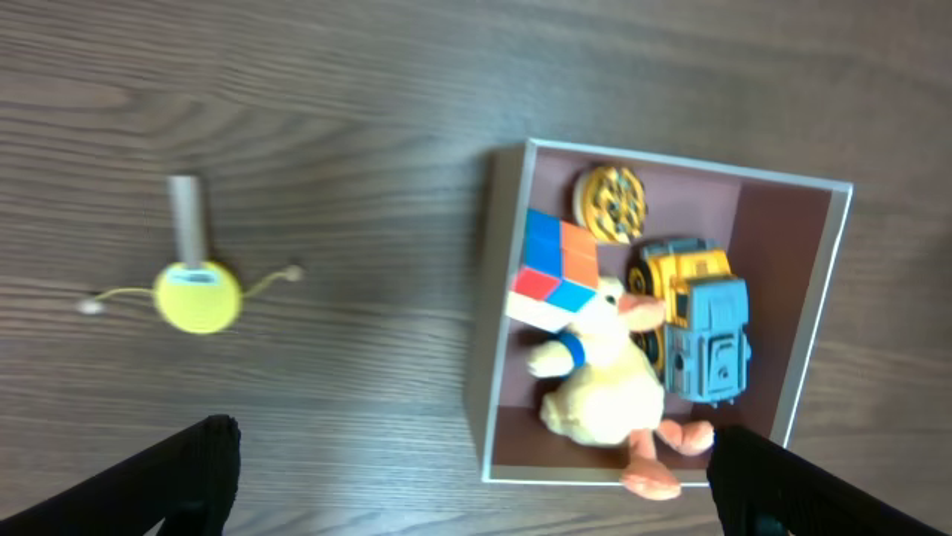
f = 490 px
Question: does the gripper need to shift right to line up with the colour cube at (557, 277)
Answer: yep

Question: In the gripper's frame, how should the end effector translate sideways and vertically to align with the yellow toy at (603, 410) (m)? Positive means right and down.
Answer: [+0.079, +0.139]

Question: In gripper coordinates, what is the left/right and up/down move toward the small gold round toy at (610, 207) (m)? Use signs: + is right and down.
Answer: [+0.084, +0.027]

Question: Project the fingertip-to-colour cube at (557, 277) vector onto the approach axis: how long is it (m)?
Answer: 0.175

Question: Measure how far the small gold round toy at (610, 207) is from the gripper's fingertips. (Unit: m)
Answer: 0.237

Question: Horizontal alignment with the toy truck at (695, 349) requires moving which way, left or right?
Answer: right

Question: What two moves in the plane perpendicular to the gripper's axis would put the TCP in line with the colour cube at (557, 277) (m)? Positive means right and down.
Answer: [+0.046, +0.053]

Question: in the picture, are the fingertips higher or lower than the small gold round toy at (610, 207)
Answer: lower

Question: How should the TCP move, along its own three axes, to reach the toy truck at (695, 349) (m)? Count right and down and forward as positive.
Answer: [+0.139, +0.107, +0.182]

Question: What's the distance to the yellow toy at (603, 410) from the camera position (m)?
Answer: 0.301

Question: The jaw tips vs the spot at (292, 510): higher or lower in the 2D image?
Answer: higher

